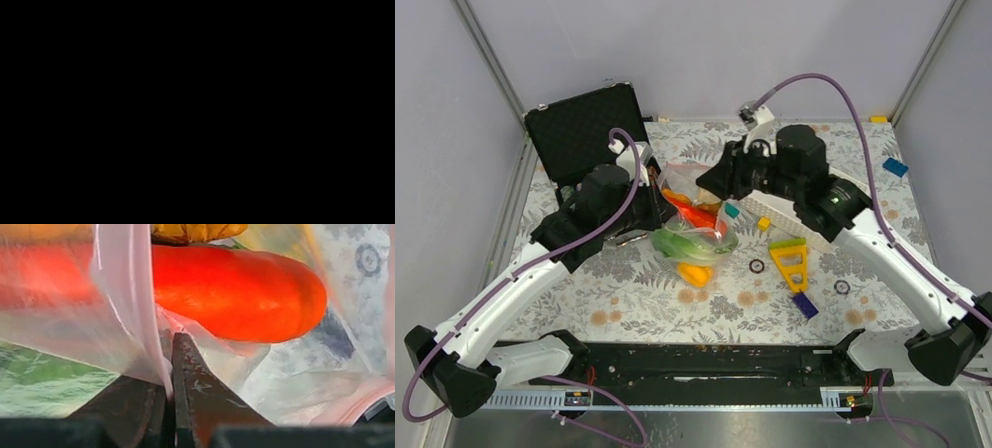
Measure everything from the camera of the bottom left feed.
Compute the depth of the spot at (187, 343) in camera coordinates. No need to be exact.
134 millimetres

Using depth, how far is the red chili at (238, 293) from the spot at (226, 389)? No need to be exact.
79 millimetres

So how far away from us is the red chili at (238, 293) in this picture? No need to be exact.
174 millimetres

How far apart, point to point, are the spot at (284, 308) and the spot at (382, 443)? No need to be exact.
148 millimetres

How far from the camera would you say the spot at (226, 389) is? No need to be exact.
100 millimetres

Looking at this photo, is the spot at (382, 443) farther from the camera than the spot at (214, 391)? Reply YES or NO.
NO

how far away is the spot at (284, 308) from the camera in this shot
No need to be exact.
181 millimetres

